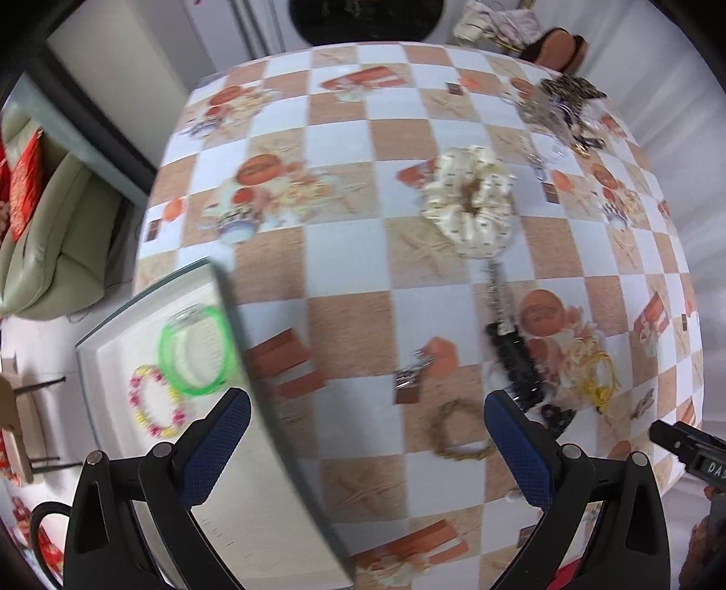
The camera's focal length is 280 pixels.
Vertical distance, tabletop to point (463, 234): 1.7cm.
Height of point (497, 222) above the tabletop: 2.1cm.
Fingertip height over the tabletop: 8.0cm.
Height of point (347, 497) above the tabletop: 0.0cm.
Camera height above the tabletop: 21.5cm.
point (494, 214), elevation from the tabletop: 2.3cm.
